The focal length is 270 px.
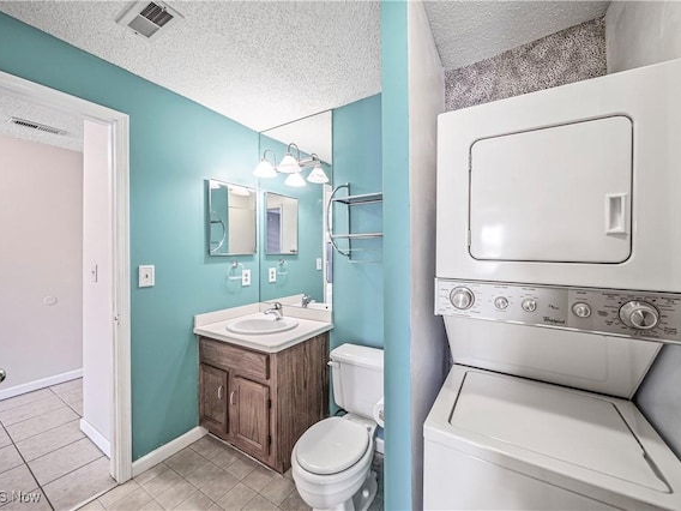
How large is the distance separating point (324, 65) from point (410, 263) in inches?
55.0

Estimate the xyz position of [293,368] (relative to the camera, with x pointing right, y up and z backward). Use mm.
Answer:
(-292, -730, -1793)

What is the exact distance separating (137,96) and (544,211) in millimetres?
2298

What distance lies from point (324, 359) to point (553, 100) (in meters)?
1.94

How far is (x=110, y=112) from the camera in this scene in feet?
5.53

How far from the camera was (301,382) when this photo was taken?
1.86 metres

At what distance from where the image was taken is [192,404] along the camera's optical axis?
209cm

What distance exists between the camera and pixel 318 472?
1.24 m

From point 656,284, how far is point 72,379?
181 inches

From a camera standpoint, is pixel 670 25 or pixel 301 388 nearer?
pixel 670 25

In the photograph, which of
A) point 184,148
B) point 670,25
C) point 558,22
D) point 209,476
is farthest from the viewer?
point 184,148

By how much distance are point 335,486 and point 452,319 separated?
0.93m

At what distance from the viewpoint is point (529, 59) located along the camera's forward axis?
130 centimetres

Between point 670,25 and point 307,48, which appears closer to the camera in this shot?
point 670,25

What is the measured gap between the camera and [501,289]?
79 centimetres

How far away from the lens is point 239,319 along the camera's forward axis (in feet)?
7.58

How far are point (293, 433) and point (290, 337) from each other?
0.62 meters

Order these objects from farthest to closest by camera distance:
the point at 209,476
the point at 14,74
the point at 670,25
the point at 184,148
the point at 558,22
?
the point at 184,148 → the point at 209,476 → the point at 14,74 → the point at 558,22 → the point at 670,25

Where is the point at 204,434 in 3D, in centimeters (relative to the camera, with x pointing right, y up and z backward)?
(-100, -134, -213)

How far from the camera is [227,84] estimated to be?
185cm

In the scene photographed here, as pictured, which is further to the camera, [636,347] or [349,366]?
[349,366]

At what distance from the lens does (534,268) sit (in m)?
0.75

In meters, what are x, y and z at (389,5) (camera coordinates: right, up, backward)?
(0.17, 0.87, -0.95)
